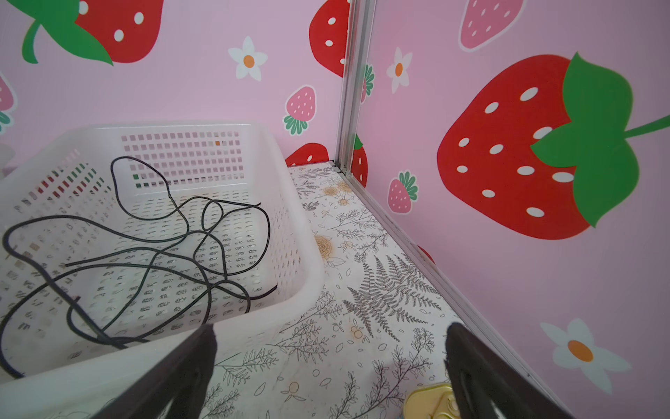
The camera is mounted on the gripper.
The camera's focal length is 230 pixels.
Work out how far the gold tin at (x=431, y=401) is from the camera's viewpoint. Give it in millimetres.
171 millimetres
How far off is point (x=518, y=354) from the gold tin at (x=431, y=401)? Give it in millimetres.
197 millimetres
What's the camera's distance to point (x=573, y=32)? Give it in millimetres.
197 millimetres
How far from the camera would you say point (x=518, y=354) is? Give it in millimetres.
286 millimetres
Give me the depth of point (x=129, y=307). Give it in millimetres.
242 millimetres
